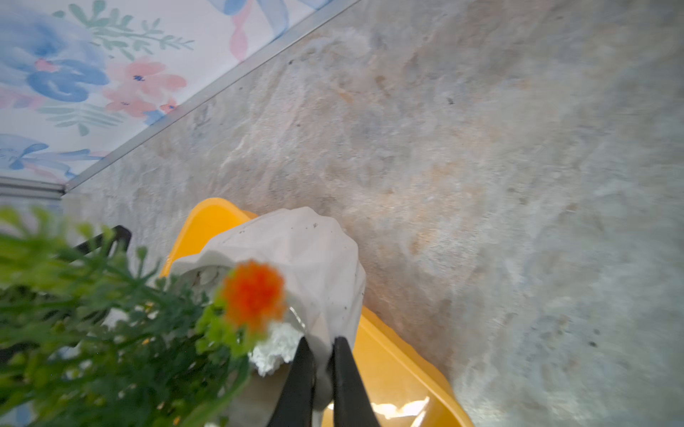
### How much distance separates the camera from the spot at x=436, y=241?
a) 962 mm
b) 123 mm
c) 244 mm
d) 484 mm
c) 244 mm

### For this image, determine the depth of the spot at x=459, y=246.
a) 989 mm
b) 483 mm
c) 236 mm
c) 236 mm

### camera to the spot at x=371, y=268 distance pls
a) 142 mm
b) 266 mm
b) 266 mm

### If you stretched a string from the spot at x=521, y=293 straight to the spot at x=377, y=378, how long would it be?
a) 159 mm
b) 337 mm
a) 159 mm

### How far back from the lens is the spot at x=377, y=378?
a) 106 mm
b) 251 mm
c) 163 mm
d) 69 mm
b) 251 mm

